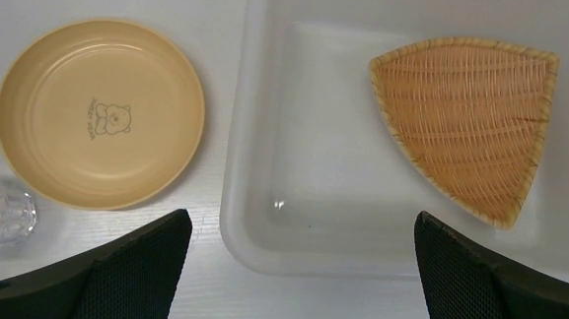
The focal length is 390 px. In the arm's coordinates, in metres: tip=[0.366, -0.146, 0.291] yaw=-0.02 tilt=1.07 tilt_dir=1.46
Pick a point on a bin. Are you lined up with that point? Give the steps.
Bin: pixel (248, 131)
Where the gripper would land if lowered vertically: (267, 233)
Gap right in the image ~ -0.023 m
Gap up in the image ~ 0.080 m
Image right, in the arm's axes = (cos(yaw), sin(yaw)) = (cos(-0.02), sin(-0.02)) = (1.000, -0.020)
Image up, in the arm's axes = (-sin(yaw), cos(yaw)) = (0.020, 1.000)
Move = gap right * image right + gap up * image up = -0.023 * (1.000, -0.020) + 0.080 * (0.020, 1.000) = (-0.021, 0.080) m
Target = tip + move = (0.366, -0.146) + (-0.021, 0.080) = (0.345, -0.066) m
Length of the move = sqrt((-0.021)**2 + 0.080**2) = 0.083 m
Lined up (within 0.02 m)? 0.083 >= 0.02, so no
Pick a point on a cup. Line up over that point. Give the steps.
Cup: pixel (15, 213)
Where the gripper would land if lowered vertically: (267, 233)
Gap right in the image ~ -0.250 m
Gap up in the image ~ 0.017 m
Image right, in the arm's axes = (cos(yaw), sin(yaw)) = (cos(-0.02), sin(-0.02)) = (1.000, -0.020)
Image up, in the arm's axes = (-sin(yaw), cos(yaw)) = (0.020, 1.000)
Move = gap right * image right + gap up * image up = -0.250 * (1.000, -0.020) + 0.017 * (0.020, 1.000) = (-0.250, 0.022) m
Target = tip + move = (0.366, -0.146) + (-0.250, 0.022) = (0.116, -0.124) m
Length of the move = sqrt((-0.250)**2 + 0.022**2) = 0.251 m
Lined up before the move (within 0.02 m)? 0.251 >= 0.02, so no
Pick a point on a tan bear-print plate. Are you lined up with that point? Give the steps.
Tan bear-print plate: pixel (102, 126)
Where the gripper would land if lowered vertically: (267, 233)
Gap right in the image ~ -0.176 m
Gap up in the image ~ 0.108 m
Image right, in the arm's axes = (cos(yaw), sin(yaw)) = (cos(-0.02), sin(-0.02)) = (1.000, -0.020)
Image up, in the arm's axes = (-sin(yaw), cos(yaw)) = (0.020, 1.000)
Move = gap right * image right + gap up * image up = -0.176 * (1.000, -0.020) + 0.108 * (0.020, 1.000) = (-0.174, 0.112) m
Target = tip + move = (0.366, -0.146) + (-0.174, 0.112) = (0.192, -0.034) m
Length of the move = sqrt((-0.174)**2 + 0.112**2) = 0.207 m
Lined up (within 0.02 m)? 0.207 >= 0.02, so no
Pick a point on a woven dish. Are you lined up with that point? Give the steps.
Woven dish: pixel (468, 121)
Where the gripper would land if lowered vertically: (267, 233)
Gap right in the image ~ 0.218 m
Gap up in the image ~ 0.124 m
Image right, in the arm's axes = (cos(yaw), sin(yaw)) = (cos(-0.02), sin(-0.02)) = (1.000, -0.020)
Image up, in the arm's axes = (-sin(yaw), cos(yaw)) = (0.020, 1.000)
Move = gap right * image right + gap up * image up = 0.218 * (1.000, -0.020) + 0.124 * (0.020, 1.000) = (0.220, 0.120) m
Target = tip + move = (0.366, -0.146) + (0.220, 0.120) = (0.586, -0.026) m
Length of the move = sqrt(0.220**2 + 0.120**2) = 0.251 m
Lined up (within 0.02 m)? 0.251 >= 0.02, so no
